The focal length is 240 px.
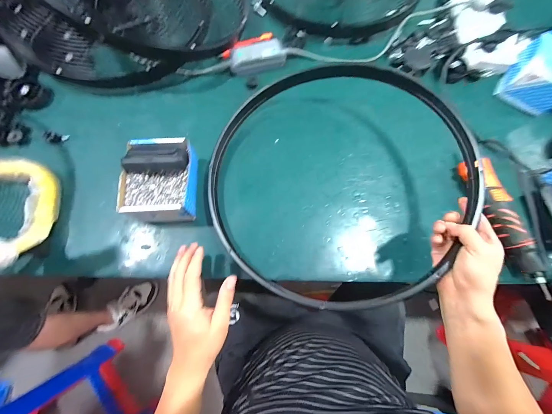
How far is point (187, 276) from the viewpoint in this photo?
33.4 cm

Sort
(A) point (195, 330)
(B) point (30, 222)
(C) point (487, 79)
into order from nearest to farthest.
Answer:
(A) point (195, 330) < (B) point (30, 222) < (C) point (487, 79)

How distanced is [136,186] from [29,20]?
497mm

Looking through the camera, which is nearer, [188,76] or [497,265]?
[497,265]

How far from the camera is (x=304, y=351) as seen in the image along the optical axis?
0.372m

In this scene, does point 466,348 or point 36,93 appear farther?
point 36,93

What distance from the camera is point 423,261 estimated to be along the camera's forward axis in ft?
1.404

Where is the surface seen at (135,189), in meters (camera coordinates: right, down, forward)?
(-0.240, -0.030, 0.403)

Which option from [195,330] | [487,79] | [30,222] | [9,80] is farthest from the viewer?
[487,79]

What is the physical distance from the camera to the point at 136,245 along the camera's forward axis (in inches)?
16.89

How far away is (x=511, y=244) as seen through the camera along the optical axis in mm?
410

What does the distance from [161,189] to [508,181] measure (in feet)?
2.106

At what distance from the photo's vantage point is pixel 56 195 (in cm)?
43.9

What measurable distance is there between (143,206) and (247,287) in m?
0.264

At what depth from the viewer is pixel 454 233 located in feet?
1.097

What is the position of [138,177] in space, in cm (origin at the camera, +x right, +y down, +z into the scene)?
(-23.8, -5.2, 41.0)

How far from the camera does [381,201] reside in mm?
476

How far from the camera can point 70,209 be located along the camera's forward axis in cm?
44.4

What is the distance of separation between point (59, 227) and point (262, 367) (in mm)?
430

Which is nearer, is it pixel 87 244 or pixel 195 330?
pixel 195 330

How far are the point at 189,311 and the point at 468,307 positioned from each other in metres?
0.372

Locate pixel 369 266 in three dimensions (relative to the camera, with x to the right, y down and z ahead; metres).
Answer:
(0.173, 0.110, 0.434)

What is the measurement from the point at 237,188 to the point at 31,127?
442 millimetres
